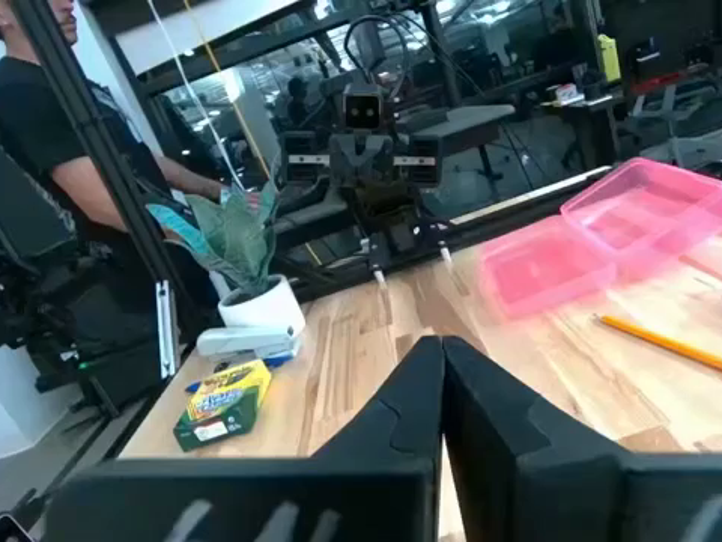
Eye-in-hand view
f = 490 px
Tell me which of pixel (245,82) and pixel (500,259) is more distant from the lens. pixel (245,82)
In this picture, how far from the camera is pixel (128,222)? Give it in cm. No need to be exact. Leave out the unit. 73
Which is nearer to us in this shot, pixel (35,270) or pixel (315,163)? pixel (315,163)
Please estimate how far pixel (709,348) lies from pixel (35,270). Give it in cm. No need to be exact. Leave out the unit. 92
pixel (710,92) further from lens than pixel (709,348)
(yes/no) Yes
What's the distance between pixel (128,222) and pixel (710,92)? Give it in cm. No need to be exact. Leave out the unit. 389
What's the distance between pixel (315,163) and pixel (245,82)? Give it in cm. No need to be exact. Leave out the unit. 347
